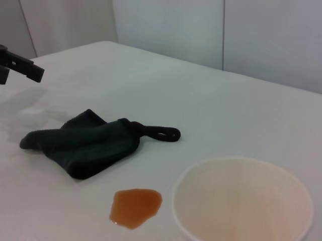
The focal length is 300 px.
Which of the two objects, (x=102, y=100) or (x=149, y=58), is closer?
(x=102, y=100)

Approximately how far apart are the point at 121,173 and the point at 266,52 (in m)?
0.335

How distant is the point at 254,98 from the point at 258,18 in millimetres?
141

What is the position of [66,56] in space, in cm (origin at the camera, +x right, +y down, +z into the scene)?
(-23.3, -15.6, 73.2)

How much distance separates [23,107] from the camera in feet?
1.593

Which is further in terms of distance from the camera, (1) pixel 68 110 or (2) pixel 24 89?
(2) pixel 24 89

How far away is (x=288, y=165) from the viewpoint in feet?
1.023

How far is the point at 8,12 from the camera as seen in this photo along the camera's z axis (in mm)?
1609

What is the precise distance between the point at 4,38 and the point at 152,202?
168.4 cm

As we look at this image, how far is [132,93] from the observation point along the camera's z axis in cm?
50.6

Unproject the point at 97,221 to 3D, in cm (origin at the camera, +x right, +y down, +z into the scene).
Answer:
(-5.7, 8.6, 26.3)

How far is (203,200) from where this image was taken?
10.86 inches

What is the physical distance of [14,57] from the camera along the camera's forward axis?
380 millimetres

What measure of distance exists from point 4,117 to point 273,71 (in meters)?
0.432

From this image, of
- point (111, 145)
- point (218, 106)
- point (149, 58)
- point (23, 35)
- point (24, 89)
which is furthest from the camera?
point (23, 35)

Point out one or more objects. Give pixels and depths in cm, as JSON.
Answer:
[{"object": "stain", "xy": [135, 206], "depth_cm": 27.5}, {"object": "rag", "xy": [80, 142], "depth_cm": 35.0}]

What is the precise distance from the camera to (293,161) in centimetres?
31.7

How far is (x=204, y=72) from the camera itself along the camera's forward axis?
57.2 cm
